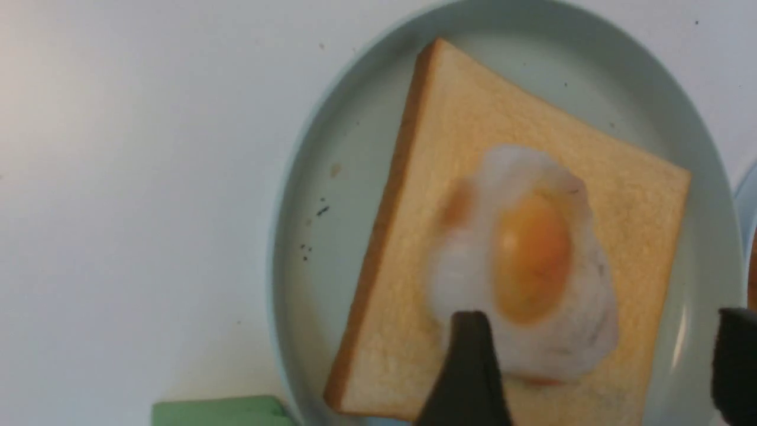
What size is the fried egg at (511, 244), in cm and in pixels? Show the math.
Real size ≈ 7.5 cm
Endpoints: (493, 149), (538, 381)
Apparent size = √((538 − 493)² + (381 − 149)²) = 236 px
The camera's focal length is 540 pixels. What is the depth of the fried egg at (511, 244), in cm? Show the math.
Distance from the camera = focal length × real size ÷ apparent size = 540 × 7.5 ÷ 236 = 17.2 cm
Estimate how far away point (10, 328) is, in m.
0.149
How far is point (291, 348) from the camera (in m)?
0.163
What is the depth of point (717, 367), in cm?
10.8
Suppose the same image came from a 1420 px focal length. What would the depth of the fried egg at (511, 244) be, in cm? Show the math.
Distance from the camera = focal length × real size ÷ apparent size = 1420 × 7.5 ÷ 236 = 45.1 cm
